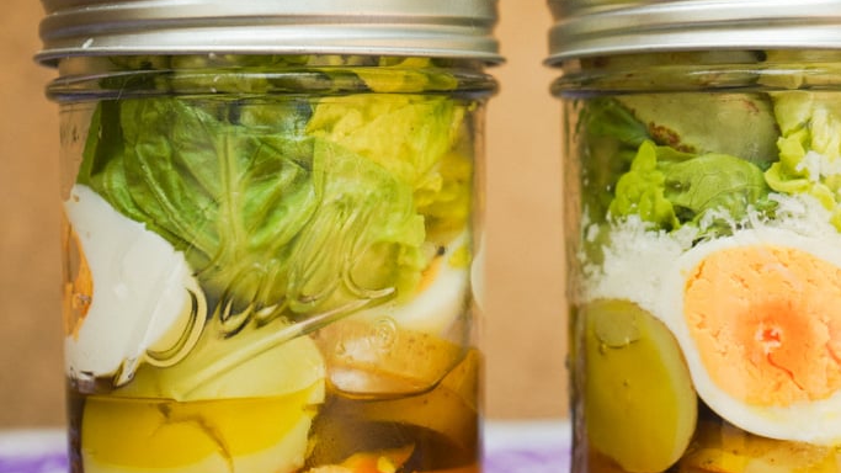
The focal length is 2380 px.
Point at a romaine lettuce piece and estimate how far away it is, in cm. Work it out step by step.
Location: (262, 201)
Endpoints: (89, 138), (421, 264)
Apparent size = sqrt((421 - 89)^2 + (264 - 138)^2) = 355 px
Real size ≈ 6.8 cm
Depth = focal length * real size / apparent size = 2380 * 6.8 / 355 = 45.6 cm
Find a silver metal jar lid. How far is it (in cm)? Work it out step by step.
Location: (270, 10)
Endpoints: (44, 6), (495, 10)
Apparent size = sqrt((495 - 44)^2 + (10 - 6)^2) = 451 px
Real size ≈ 8.6 cm
Depth = focal length * real size / apparent size = 2380 * 8.6 / 451 = 45.4 cm
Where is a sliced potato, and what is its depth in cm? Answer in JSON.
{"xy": [835, 463], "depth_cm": 46.9}
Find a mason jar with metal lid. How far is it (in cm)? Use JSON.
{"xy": [270, 288], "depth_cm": 45.5}
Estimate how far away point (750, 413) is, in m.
0.47
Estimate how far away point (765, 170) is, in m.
0.46
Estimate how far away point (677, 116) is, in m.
0.47
